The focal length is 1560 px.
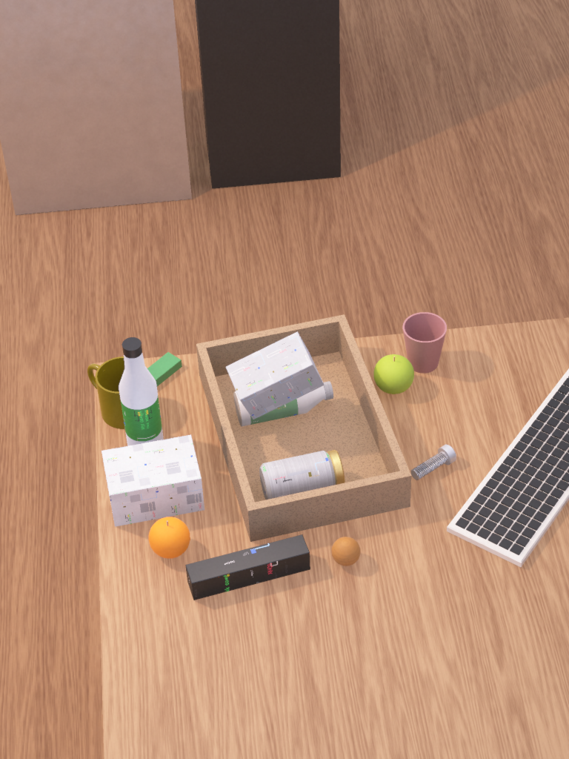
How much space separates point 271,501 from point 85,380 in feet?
4.184

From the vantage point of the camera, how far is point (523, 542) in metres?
2.388

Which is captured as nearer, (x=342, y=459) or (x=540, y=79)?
(x=342, y=459)

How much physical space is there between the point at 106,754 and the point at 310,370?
2.239ft

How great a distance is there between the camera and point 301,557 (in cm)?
235.9

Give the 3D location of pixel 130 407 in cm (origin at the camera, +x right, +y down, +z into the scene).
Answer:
(-24.4, 4.4, 247.6)

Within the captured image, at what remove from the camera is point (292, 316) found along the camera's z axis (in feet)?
12.134

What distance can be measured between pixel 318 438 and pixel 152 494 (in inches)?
12.30

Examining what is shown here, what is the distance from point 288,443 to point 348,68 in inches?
82.61

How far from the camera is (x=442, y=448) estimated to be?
2.511m

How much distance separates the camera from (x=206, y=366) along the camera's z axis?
2.597m

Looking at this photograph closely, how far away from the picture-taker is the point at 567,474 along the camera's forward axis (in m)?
2.481

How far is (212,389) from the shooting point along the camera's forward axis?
2.559 metres

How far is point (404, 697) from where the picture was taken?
2.220m

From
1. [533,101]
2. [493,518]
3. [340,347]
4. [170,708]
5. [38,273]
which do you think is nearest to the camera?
[170,708]

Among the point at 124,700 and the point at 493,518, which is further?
the point at 493,518

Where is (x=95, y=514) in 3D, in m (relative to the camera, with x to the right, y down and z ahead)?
(-0.399, 0.283, 3.291)
